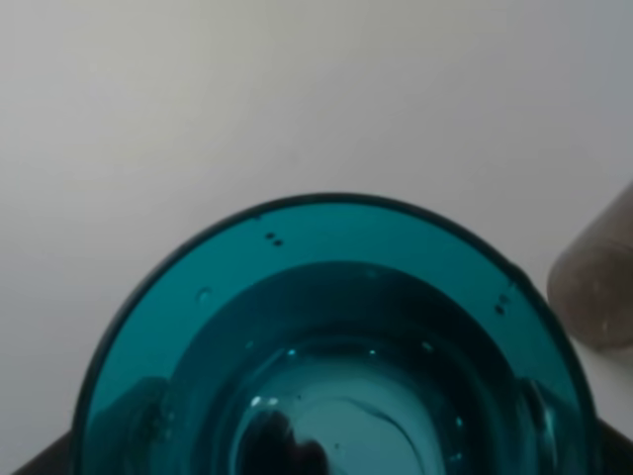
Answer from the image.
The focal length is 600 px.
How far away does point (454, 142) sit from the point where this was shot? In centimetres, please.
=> Maybe 34.4 centimetres.
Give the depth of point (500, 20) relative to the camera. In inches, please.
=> Roughly 14.2 inches.
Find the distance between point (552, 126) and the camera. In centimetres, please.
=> I'd estimate 34.0 centimetres.
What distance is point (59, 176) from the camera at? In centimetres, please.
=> That's 36.1 centimetres.
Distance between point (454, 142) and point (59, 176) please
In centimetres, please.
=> I get 23.3 centimetres.
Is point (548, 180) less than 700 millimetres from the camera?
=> yes
